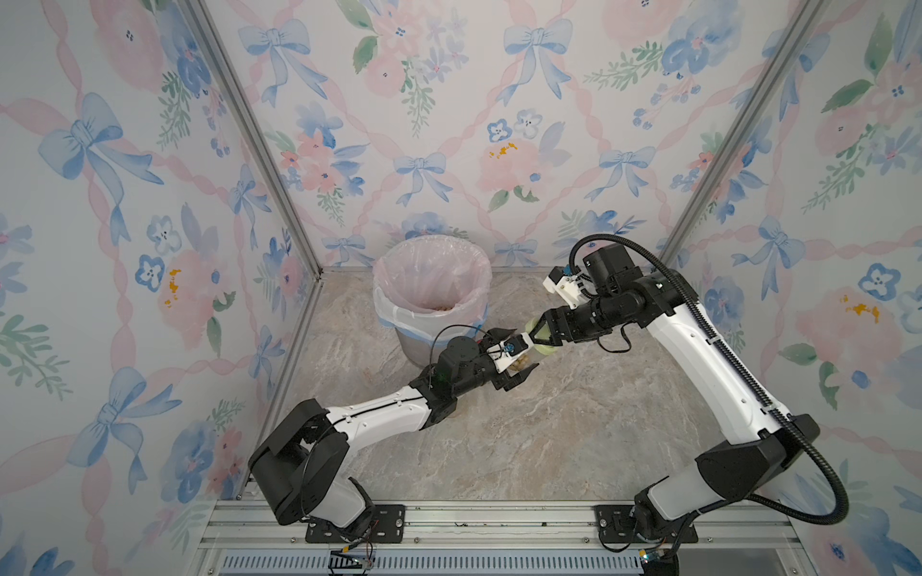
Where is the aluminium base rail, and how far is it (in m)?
(480, 540), 0.760 m
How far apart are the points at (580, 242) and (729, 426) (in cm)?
33.5
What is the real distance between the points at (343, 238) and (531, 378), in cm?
74.5
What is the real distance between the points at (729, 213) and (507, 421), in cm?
79.9
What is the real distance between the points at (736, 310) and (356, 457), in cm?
101.5
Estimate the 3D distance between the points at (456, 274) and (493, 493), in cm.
52.9
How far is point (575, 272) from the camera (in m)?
0.659
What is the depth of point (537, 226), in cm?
113.7
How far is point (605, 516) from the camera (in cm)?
76.4
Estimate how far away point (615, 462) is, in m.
0.841
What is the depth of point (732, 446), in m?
0.445
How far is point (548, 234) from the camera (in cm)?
116.6
